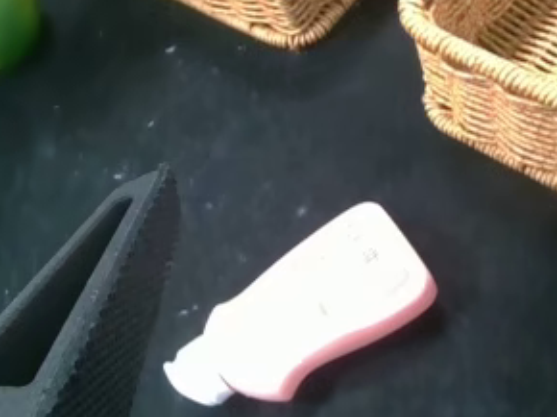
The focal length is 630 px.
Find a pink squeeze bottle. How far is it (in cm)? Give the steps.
Pixel: (348, 287)
Edge pixels: (184, 395), (409, 245)
Span in the image = sqrt((409 - 184)^2 + (395 - 245)^2) = 270 px
True span ≈ 11.3 cm
Depth = focal length * true span / span in the image = 630 * 11.3 / 270 = 26.4 cm
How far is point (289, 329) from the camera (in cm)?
25.2
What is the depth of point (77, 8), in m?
0.43
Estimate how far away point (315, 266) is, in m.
0.26
